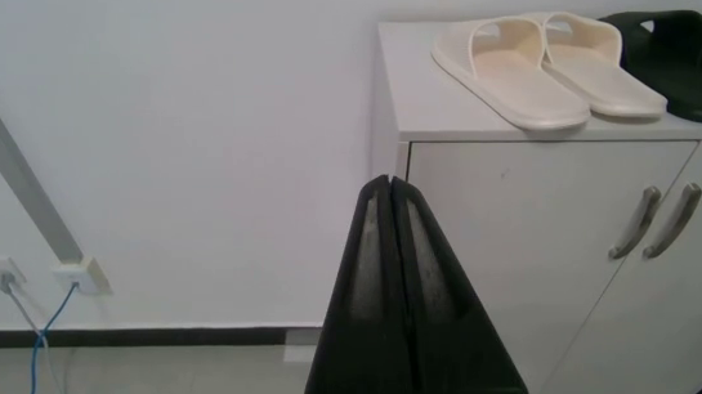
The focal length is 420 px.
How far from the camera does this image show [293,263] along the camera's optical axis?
800 millimetres

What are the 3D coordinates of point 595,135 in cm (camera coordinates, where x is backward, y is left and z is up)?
(-33.5, -19.5, 4.9)

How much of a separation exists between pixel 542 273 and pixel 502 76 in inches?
8.18

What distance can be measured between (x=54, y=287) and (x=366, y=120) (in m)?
0.70

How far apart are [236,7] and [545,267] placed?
46.6 centimetres

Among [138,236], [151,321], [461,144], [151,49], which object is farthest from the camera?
[151,321]

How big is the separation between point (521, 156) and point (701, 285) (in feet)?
1.05

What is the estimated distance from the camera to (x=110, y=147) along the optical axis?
634 millimetres

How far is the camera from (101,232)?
2.418ft

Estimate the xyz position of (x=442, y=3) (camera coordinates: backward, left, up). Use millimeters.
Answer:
(-534, -115, 243)

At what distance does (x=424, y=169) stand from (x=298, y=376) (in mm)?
709

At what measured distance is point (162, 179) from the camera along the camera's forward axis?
67.2cm

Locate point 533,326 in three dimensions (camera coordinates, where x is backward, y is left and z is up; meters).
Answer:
(-0.500, -0.220, -0.156)

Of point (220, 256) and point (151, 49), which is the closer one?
point (151, 49)

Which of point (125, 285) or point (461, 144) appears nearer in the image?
point (461, 144)

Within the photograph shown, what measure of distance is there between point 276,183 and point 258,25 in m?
0.24

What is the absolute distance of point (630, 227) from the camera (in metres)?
0.40

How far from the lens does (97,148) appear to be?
635 mm

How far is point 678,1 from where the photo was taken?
54.9 centimetres

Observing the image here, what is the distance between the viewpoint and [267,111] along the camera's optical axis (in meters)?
0.61

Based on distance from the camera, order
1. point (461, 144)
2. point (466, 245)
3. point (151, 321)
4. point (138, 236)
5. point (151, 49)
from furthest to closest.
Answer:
point (151, 321), point (138, 236), point (151, 49), point (466, 245), point (461, 144)

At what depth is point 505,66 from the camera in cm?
38.7

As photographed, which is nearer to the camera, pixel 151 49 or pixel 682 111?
pixel 682 111
